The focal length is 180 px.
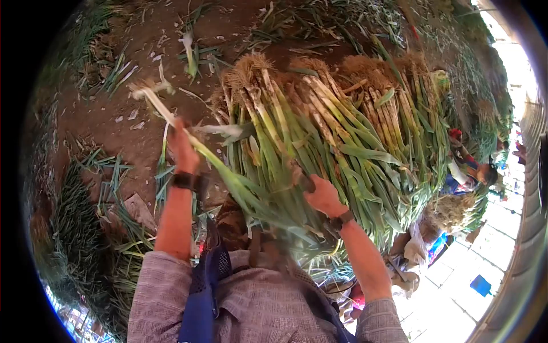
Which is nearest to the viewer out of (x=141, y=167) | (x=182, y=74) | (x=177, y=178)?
(x=177, y=178)

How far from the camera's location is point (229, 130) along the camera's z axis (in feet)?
1.529

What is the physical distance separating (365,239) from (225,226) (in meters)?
0.500

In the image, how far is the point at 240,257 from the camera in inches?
18.54

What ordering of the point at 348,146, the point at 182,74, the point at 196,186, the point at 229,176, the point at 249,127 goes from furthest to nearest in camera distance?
the point at 182,74
the point at 249,127
the point at 348,146
the point at 229,176
the point at 196,186

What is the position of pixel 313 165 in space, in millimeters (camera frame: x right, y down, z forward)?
(93, -31, 602)

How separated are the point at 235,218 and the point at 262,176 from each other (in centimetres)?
22.0

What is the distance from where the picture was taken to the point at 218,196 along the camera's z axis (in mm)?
1210

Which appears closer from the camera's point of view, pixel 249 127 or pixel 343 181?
pixel 343 181

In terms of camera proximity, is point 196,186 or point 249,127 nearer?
point 196,186

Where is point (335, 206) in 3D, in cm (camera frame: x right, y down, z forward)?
(13.1, 8.5, 45.2)

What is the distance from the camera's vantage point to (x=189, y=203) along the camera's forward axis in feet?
1.154

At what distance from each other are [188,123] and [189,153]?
34.76 inches

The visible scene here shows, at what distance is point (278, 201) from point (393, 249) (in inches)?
74.54

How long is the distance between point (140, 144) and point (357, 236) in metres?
1.465

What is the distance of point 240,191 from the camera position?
0.526 metres

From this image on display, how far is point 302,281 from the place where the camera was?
0.315 meters

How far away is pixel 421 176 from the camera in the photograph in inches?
28.07

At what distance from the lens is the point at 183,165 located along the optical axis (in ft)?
1.145

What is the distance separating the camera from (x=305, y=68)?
620 mm

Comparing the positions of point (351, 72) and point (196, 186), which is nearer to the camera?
point (196, 186)

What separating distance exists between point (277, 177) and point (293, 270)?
1.177 ft

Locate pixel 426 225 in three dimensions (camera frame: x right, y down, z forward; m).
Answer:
(1.881, 0.683, 1.713)
